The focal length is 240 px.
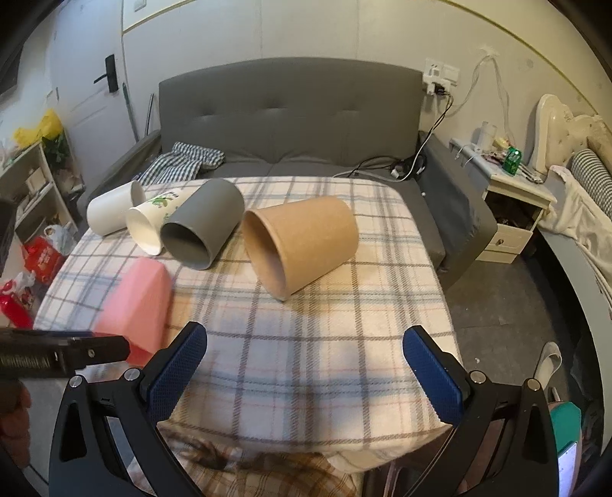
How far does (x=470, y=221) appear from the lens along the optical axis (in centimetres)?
49.5

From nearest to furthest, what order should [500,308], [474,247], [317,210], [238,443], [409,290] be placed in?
[238,443] < [317,210] < [409,290] < [474,247] < [500,308]

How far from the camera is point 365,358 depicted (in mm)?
188

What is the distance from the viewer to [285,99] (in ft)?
2.508

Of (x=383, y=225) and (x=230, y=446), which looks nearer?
(x=230, y=446)

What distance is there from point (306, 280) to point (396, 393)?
0.419 ft

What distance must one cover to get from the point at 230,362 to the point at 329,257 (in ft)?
0.422

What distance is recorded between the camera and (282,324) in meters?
0.213

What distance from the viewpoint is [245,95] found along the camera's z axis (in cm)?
76.3

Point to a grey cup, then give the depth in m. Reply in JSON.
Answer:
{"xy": [204, 227], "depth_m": 0.224}

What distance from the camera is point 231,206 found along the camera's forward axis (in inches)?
10.45

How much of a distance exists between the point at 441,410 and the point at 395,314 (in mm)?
162

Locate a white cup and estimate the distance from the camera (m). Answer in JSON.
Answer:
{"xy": [111, 212], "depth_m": 0.273}

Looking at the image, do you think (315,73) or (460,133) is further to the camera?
(460,133)

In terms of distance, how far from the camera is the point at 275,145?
2.906 ft

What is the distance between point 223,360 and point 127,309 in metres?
0.096

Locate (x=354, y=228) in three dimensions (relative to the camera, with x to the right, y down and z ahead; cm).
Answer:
(4.6, -2.7, 22.2)

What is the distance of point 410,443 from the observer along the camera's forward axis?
132mm

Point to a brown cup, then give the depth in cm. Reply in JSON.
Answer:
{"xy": [301, 244], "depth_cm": 18.7}

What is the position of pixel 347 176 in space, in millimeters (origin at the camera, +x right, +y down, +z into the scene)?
(149, -294, 823)

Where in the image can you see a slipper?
[547,363]

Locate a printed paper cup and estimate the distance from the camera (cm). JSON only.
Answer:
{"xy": [151, 224], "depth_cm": 23.7}

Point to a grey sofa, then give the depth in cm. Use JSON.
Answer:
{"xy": [290, 114], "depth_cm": 80.2}
